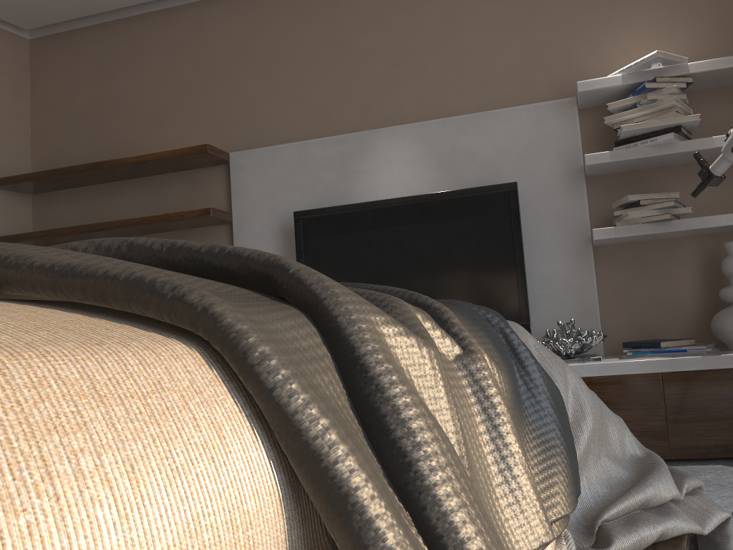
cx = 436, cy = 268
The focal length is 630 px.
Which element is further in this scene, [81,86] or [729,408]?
[81,86]

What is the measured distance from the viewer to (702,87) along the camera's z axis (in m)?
2.80

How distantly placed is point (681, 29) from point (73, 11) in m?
3.24

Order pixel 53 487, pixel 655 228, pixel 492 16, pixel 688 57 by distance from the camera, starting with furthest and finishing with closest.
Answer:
pixel 492 16 → pixel 688 57 → pixel 655 228 → pixel 53 487

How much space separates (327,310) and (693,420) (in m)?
2.21

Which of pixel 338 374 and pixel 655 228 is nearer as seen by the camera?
pixel 338 374

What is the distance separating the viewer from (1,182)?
347 centimetres

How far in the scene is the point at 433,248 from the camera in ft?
9.50

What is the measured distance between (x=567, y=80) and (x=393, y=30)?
93 cm

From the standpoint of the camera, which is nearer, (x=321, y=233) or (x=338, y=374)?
(x=338, y=374)

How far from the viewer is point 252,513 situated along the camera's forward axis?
31 centimetres

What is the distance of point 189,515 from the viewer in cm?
28

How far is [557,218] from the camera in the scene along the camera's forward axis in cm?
291

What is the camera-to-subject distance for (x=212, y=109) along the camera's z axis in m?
3.45

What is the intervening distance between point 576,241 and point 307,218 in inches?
50.6

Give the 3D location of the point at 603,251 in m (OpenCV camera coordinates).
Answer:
(0.77, -0.08, 2.89)

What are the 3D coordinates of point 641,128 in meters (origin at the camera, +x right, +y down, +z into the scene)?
(0.85, -0.58, 2.60)

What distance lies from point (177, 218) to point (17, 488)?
10.5ft

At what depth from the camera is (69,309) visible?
0.41m

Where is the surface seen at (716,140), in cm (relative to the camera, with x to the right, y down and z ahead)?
(116, -53, 259)

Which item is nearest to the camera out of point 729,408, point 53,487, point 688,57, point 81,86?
point 53,487

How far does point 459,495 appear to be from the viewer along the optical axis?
39 centimetres

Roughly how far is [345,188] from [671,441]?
189 cm
